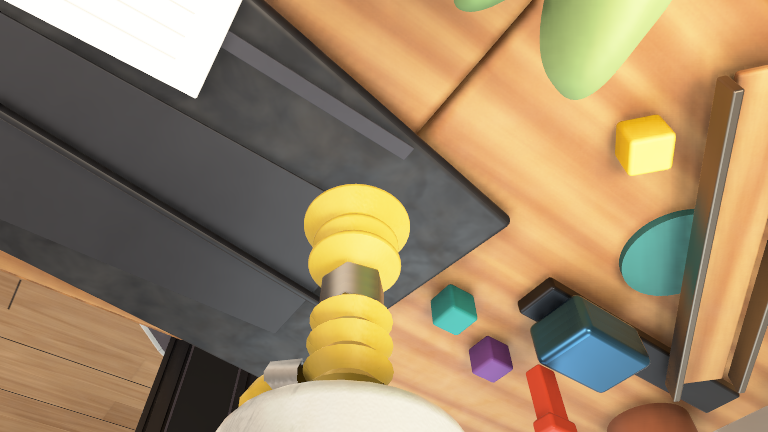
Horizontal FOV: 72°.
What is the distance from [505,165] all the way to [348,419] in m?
0.418

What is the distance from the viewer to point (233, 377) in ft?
3.892

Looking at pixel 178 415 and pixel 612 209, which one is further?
pixel 178 415

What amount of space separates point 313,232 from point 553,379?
46.9cm

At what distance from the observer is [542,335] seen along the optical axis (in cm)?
54.3

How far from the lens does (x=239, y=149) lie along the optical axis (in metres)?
0.429

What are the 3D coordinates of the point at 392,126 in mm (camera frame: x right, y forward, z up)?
(7, 421, 71)

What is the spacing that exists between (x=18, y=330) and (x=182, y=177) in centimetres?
169.6

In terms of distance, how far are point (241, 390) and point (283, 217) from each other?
81.3 centimetres

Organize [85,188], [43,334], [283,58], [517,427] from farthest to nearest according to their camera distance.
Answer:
[43,334] → [517,427] → [85,188] → [283,58]

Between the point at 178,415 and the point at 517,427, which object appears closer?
the point at 517,427

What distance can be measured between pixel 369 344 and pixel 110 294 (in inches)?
20.71

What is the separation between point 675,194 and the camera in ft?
1.586

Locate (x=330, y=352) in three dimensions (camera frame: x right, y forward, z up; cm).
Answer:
(-0.9, 8.9, -2.3)

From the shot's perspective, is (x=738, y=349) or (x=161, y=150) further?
(x=738, y=349)

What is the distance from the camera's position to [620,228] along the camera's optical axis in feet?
1.668

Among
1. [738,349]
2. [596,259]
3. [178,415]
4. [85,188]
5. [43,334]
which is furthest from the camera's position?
[43,334]

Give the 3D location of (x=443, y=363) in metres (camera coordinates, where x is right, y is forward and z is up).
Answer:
(0.072, 0.640, -0.178)

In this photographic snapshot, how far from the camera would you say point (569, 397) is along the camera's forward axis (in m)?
0.688

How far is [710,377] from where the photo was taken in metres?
0.613

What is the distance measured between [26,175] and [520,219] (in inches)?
17.07

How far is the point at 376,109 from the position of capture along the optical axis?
412 millimetres

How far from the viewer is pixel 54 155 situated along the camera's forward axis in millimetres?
431
